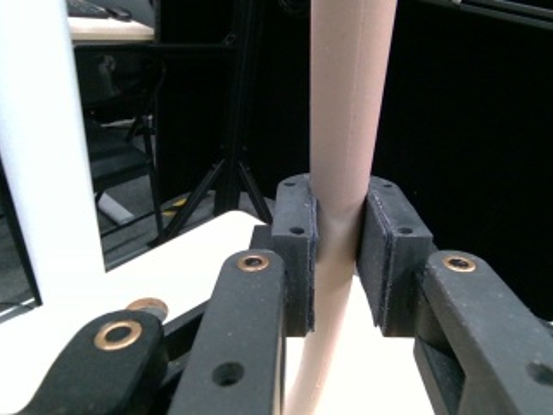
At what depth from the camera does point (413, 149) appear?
3.719 feet

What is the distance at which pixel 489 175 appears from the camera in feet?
3.323

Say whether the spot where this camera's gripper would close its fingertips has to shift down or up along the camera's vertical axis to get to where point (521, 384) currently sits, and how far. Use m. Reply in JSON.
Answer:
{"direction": "down", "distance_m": 0.021}

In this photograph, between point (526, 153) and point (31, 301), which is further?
point (31, 301)

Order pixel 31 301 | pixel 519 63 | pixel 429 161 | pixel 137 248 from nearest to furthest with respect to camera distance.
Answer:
pixel 519 63
pixel 429 161
pixel 31 301
pixel 137 248

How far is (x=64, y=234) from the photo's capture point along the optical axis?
112 millimetres

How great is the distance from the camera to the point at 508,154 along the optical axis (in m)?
0.964

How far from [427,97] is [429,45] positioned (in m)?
0.141

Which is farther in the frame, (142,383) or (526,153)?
(526,153)

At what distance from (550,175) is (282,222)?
109.7 centimetres

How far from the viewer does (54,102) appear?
0.095 metres

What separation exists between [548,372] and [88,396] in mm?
61

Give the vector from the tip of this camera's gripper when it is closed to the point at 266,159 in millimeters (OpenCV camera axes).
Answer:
(-55, -196, 1428)

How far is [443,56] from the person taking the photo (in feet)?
3.269

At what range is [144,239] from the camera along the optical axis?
1.498m

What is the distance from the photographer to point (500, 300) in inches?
2.41

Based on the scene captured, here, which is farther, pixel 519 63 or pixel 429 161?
pixel 429 161

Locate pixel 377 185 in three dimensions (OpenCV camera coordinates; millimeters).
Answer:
(29, -6, 105)

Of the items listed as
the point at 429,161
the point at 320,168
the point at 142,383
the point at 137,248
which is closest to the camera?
the point at 142,383

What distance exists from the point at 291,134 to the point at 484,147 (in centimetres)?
68.2

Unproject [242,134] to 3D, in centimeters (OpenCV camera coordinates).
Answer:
(-12.8, -28.7, 148.5)

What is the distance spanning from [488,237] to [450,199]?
0.157 metres

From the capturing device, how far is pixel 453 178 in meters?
1.081

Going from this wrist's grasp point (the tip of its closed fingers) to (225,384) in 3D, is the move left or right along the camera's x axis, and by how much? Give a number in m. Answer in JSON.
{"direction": "left", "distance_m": 0.027}

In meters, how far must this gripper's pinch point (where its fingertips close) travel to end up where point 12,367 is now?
0.403

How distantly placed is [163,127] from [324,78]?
132.3cm

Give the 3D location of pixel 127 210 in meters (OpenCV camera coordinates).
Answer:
(-0.642, 0.011, 1.683)
